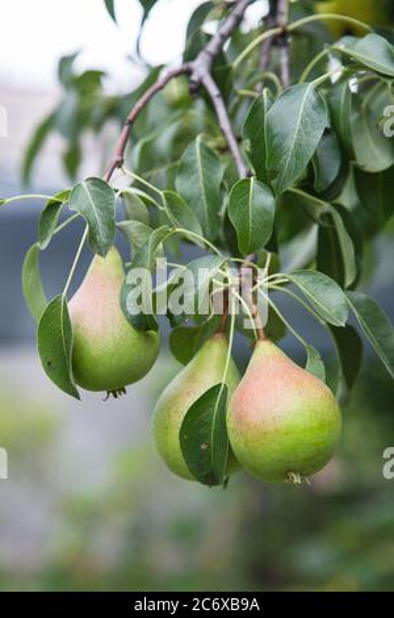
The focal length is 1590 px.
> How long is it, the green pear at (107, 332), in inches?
3 inches
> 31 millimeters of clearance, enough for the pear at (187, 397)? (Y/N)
N
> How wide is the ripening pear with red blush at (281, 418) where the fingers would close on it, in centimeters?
6 centimeters
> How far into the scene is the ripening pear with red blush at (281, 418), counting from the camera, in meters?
0.86 meters
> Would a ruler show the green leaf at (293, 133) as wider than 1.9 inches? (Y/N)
N
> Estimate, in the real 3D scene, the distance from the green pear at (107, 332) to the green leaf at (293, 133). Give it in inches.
6 inches
